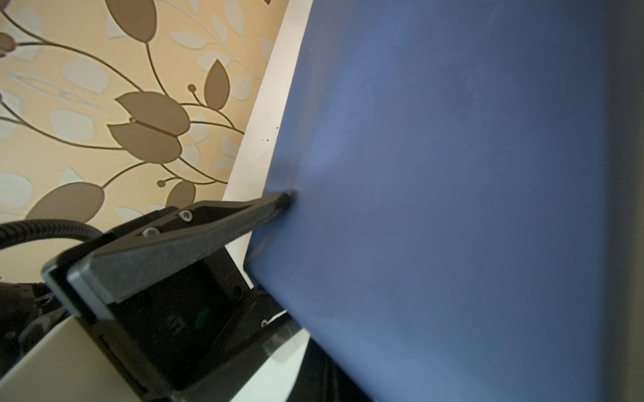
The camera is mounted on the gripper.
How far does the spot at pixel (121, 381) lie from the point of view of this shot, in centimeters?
10.4 centimeters.
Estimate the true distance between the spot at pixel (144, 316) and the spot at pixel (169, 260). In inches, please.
Estimated: 1.2 inches.
